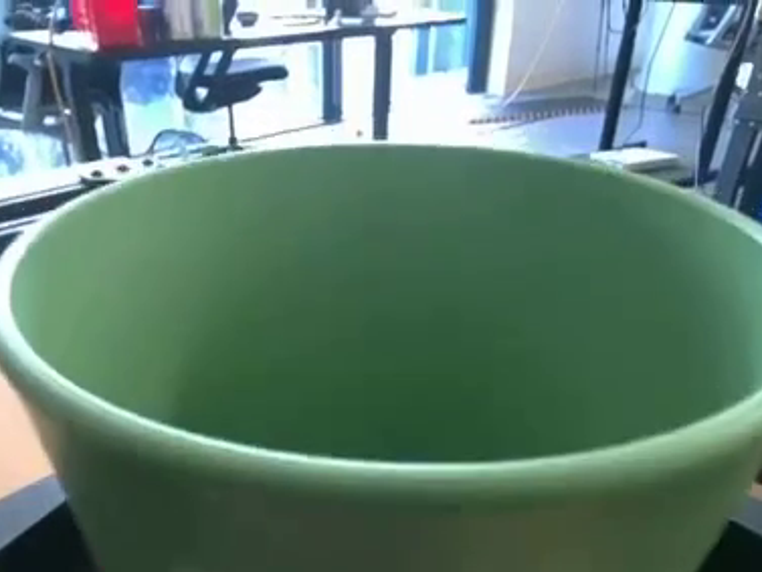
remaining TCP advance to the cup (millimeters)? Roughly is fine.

22 mm.

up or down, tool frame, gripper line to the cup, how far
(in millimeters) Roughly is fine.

Up 7 mm.

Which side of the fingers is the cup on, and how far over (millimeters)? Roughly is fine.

Right 9 mm.

